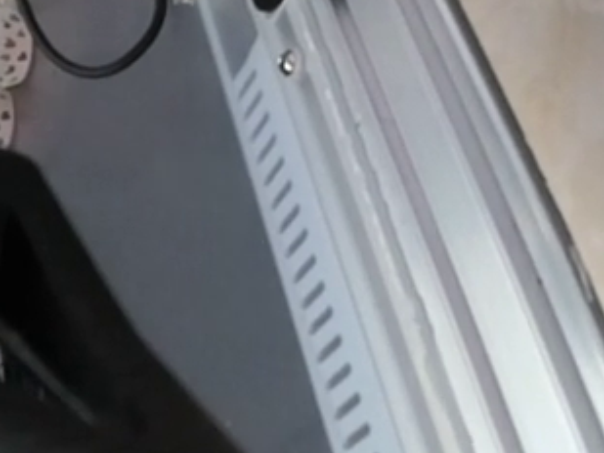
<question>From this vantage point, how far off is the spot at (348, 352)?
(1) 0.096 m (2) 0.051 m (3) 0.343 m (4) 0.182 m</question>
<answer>(3) 0.343 m</answer>
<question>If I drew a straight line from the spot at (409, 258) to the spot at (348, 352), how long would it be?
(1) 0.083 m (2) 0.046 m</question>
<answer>(2) 0.046 m</answer>
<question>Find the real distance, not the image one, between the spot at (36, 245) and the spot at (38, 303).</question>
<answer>0.009 m</answer>
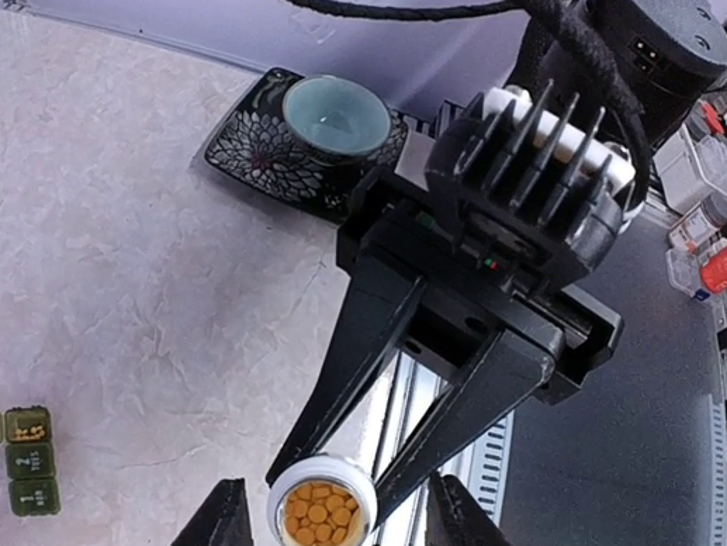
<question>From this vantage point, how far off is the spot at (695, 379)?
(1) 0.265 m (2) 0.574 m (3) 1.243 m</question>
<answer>(2) 0.574 m</answer>
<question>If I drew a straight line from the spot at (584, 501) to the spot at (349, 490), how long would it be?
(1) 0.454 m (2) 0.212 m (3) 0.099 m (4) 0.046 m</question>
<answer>(1) 0.454 m</answer>
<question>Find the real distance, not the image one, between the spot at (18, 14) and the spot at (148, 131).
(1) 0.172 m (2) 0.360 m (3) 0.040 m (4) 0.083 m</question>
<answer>(2) 0.360 m</answer>
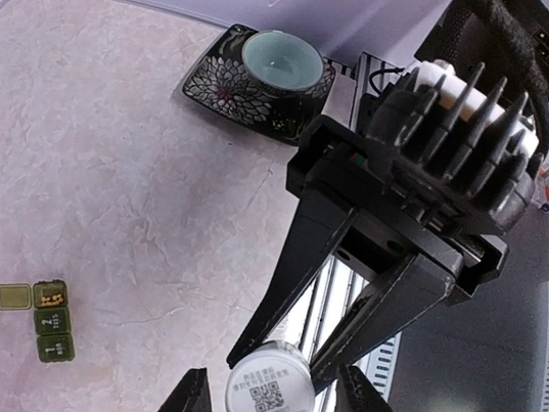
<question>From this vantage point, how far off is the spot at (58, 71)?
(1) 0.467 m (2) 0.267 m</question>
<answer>(1) 0.467 m</answer>
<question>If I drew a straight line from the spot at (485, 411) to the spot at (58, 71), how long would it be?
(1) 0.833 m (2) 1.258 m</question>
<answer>(1) 0.833 m</answer>
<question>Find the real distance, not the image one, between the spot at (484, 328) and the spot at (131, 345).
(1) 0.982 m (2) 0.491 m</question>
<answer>(2) 0.491 m</answer>
